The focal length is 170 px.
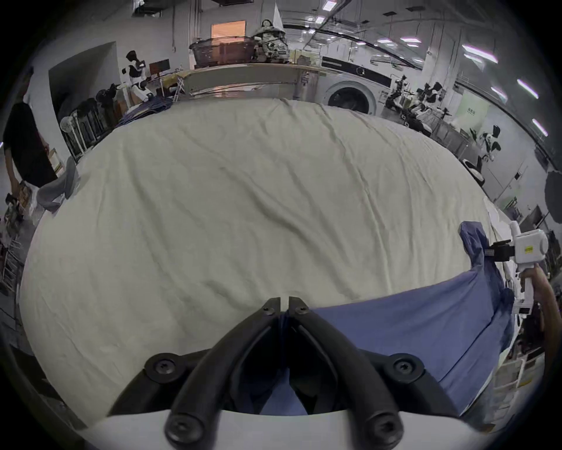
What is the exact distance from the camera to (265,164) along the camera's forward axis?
0.281 meters

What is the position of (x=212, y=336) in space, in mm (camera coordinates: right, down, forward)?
(-67, 108, 131)

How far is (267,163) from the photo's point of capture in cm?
28.5

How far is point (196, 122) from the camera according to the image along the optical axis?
387 mm

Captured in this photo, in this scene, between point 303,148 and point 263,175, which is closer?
point 263,175

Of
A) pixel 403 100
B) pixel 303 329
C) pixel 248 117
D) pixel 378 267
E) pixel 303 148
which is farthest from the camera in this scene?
pixel 403 100

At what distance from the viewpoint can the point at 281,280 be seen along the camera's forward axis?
0.565ft

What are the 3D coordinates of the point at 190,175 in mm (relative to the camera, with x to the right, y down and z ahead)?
(-154, -85, 248)

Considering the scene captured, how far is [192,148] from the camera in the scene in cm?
29.8

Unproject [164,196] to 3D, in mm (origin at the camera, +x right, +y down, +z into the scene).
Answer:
(-182, -46, 217)

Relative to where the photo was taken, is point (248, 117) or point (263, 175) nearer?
point (263, 175)

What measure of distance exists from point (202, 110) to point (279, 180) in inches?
19.20

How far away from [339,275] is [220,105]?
26.89 inches

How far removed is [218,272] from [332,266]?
0.130 meters

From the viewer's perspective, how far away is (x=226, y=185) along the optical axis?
0.793ft

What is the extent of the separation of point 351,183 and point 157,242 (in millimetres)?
317

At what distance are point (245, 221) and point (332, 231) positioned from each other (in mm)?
115

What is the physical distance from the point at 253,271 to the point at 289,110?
553mm

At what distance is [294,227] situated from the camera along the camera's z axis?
0.212 meters

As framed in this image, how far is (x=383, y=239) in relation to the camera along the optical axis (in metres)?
0.217

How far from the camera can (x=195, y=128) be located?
1.175 ft

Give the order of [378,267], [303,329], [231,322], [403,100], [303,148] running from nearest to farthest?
[303,329] < [231,322] < [378,267] < [303,148] < [403,100]

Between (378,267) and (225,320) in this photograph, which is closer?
(225,320)
